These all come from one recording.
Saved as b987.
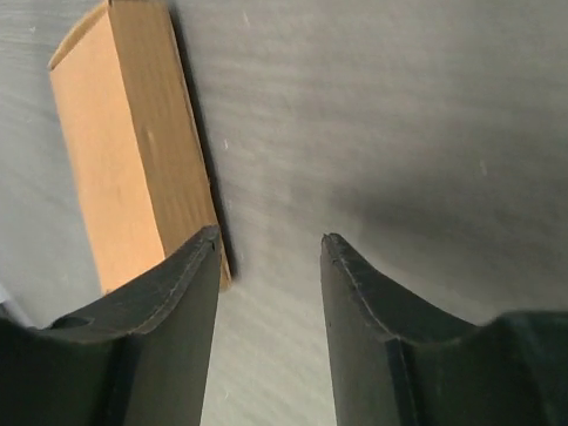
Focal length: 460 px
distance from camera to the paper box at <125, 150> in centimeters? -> 19.4
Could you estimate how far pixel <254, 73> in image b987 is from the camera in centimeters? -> 17.2
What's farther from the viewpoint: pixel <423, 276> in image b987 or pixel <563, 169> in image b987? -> pixel <423, 276> in image b987
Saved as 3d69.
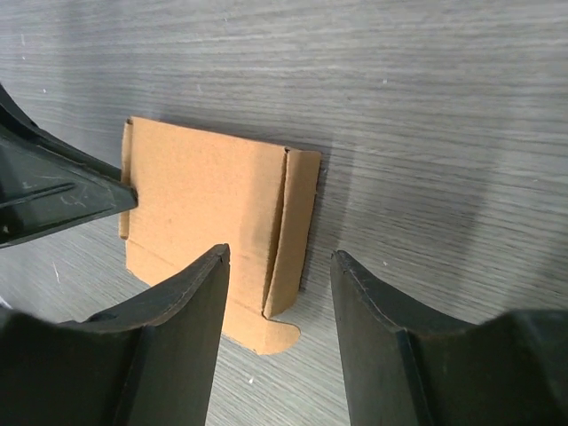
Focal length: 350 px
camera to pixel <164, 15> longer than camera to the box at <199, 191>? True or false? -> True.
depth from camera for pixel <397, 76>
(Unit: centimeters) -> 14.9
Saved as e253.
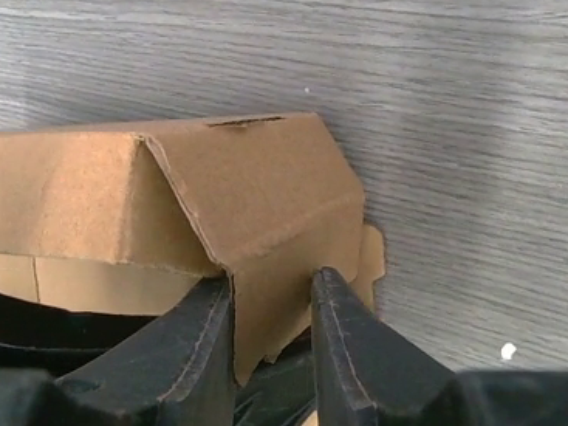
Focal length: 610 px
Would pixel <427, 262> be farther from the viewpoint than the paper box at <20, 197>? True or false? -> True.
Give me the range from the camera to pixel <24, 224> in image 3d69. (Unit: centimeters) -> 20.5
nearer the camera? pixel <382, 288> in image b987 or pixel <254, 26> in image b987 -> pixel <382, 288> in image b987
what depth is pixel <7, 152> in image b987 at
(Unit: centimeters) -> 40.5
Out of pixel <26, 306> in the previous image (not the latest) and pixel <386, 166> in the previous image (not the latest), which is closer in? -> pixel <386, 166> in the previous image (not the latest)
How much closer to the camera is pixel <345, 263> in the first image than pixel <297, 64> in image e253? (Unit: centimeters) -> 7.2
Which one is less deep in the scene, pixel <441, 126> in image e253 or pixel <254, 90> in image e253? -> pixel <441, 126> in image e253
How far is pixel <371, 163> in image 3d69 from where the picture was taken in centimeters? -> 16.0
